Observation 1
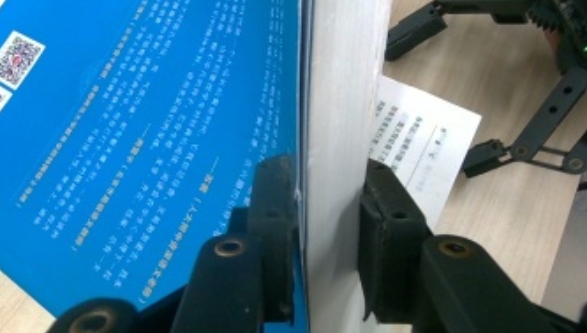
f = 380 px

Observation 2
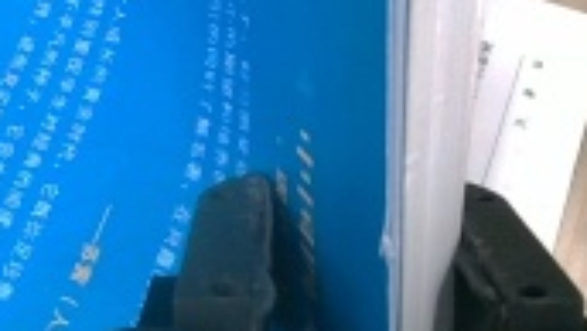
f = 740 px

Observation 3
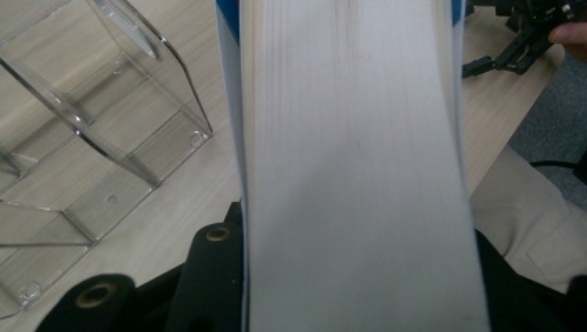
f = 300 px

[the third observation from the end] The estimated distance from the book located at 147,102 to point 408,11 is eighteen centimetres.
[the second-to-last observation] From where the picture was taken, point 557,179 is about eighteen centimetres away.
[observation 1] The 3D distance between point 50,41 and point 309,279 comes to twenty-three centimetres.
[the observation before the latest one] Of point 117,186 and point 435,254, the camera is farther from point 117,186.
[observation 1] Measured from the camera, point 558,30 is twenty centimetres away.
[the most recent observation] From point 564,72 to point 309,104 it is one hundred seventy-six centimetres.
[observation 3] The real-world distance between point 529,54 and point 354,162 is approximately thirty-nine centimetres.
